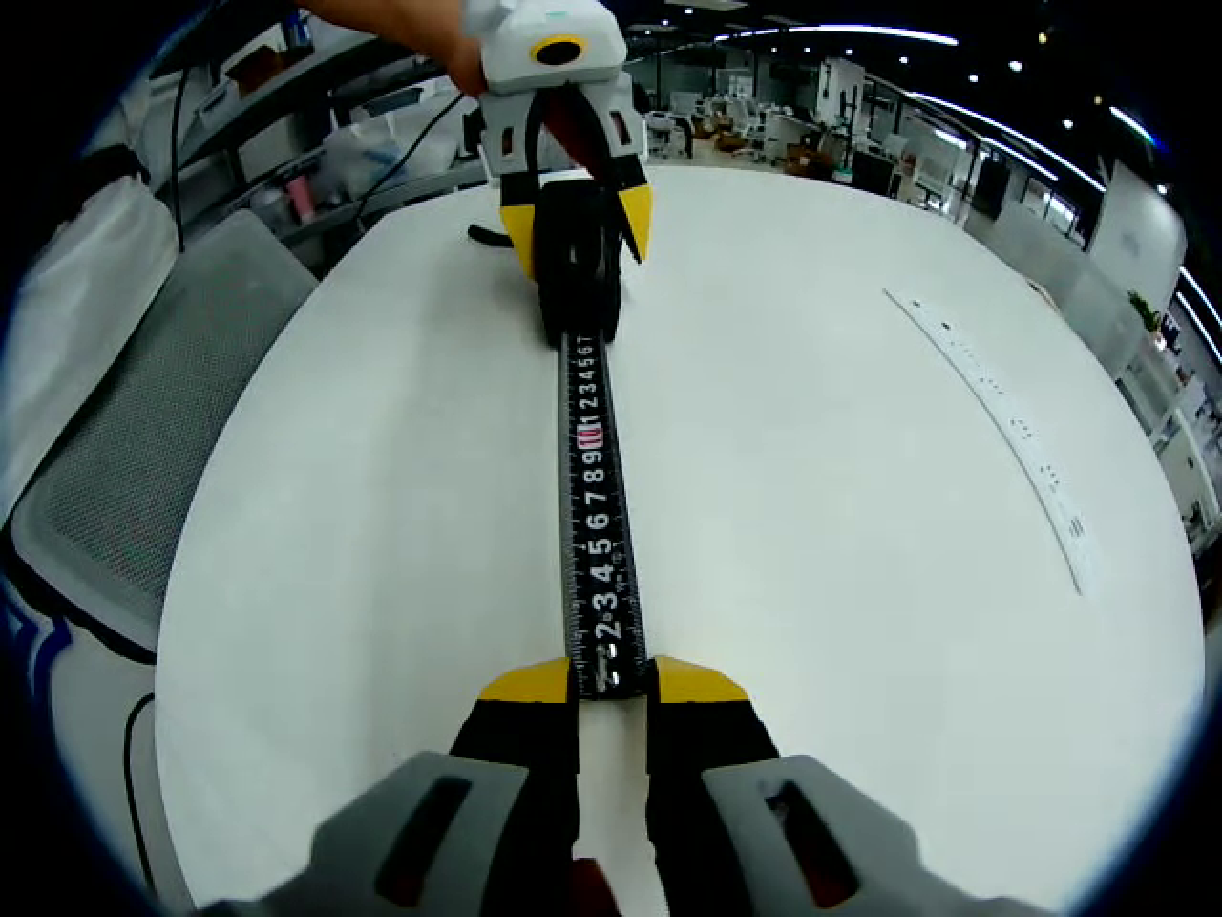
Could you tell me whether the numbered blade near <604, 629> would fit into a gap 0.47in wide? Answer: No.
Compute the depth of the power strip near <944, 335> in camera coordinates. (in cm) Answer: Around 24.6cm.
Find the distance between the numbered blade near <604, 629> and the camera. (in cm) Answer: 12.0cm.
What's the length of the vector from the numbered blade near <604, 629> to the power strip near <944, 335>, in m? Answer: They're about 0.349m apart.
